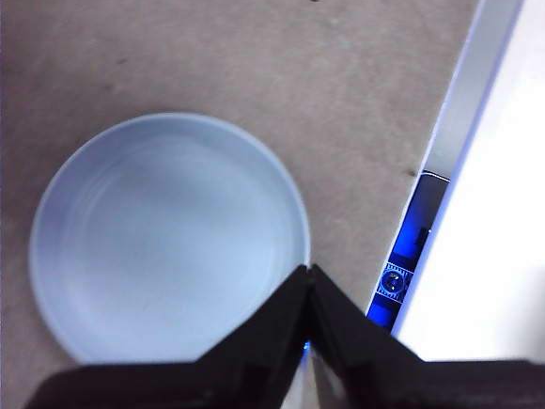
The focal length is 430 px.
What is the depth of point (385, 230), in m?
0.332
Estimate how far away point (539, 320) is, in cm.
32.2
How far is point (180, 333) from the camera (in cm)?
31.5
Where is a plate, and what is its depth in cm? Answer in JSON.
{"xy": [170, 225], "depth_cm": 32.5}
